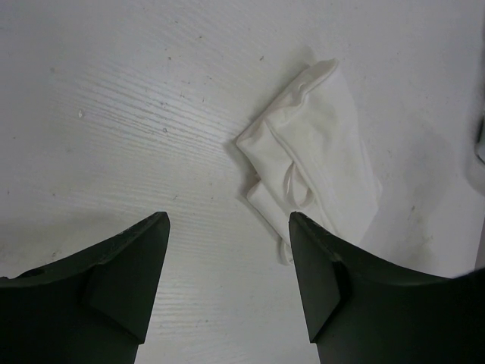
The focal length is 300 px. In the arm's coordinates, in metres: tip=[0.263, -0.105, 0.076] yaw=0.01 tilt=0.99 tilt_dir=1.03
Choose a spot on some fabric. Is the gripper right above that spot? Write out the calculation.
Fabric: pixel (304, 147)
Where the gripper would land: (171, 204)
Offset right in the picture ~ 0.109 m
Offset up in the picture ~ 0.040 m
Picture right, in the arm's axes = (cos(yaw), sin(yaw)) = (cos(0.01), sin(0.01)) = (1.000, 0.010)
Picture up, in the arm's axes = (-sin(yaw), cos(yaw)) = (-0.010, 1.000)
Move = offset right * picture right + offset up * picture up = 0.109 * (1.000, 0.010) + 0.040 * (-0.010, 1.000) = (0.109, 0.041) m
Target = tip + move = (0.263, -0.105) + (0.109, 0.041) = (0.372, -0.064) m
Distance to move = sqrt(0.109**2 + 0.041**2) = 0.116 m
Lined up (within 0.02 m)? 0.116 >= 0.02, so no
